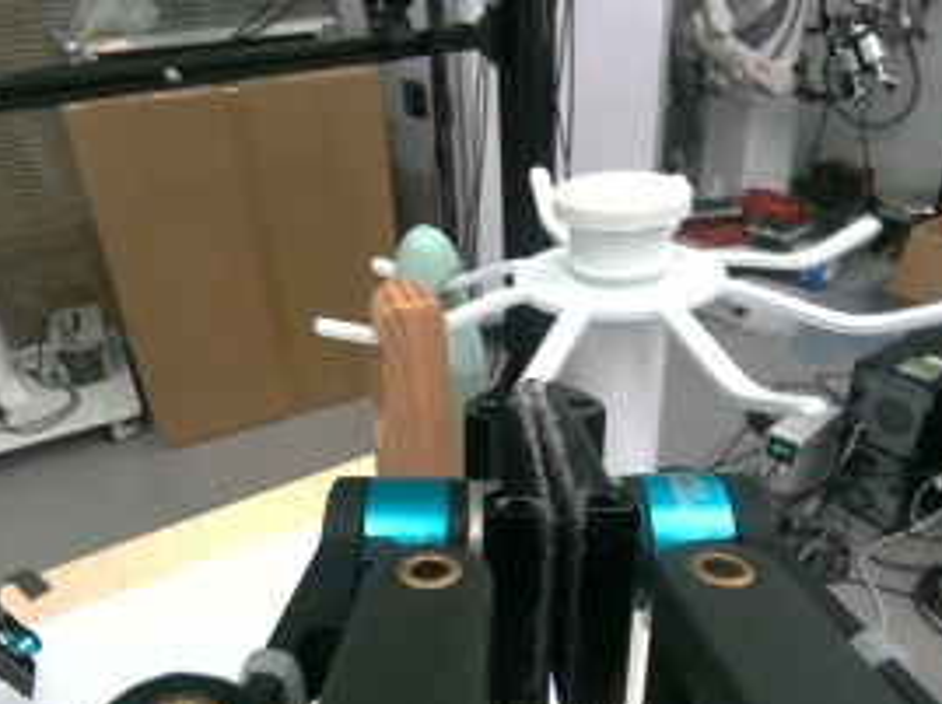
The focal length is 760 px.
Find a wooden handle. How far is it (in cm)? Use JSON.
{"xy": [414, 408], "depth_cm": 13.6}
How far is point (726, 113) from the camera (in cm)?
274.9
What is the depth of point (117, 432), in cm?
207.6
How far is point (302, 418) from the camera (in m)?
2.137
